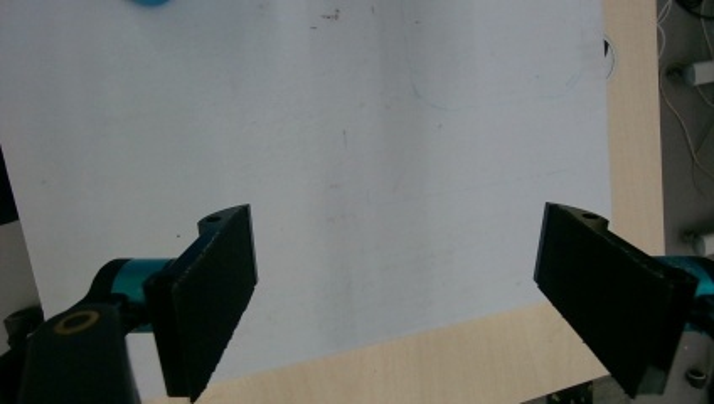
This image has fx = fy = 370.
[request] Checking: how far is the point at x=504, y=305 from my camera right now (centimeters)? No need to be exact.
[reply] The camera is 36 cm from the point at x=504, y=305.
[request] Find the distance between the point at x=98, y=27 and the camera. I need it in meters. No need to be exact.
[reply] The camera is 0.25 m from the point at x=98, y=27.
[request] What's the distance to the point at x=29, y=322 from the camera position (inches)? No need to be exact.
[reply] Roughly 33 in.
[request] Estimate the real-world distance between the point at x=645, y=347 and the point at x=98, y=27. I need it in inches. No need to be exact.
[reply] Close to 13 in.
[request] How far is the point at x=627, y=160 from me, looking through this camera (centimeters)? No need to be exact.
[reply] Its depth is about 39 cm.
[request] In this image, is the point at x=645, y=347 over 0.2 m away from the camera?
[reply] Nope.
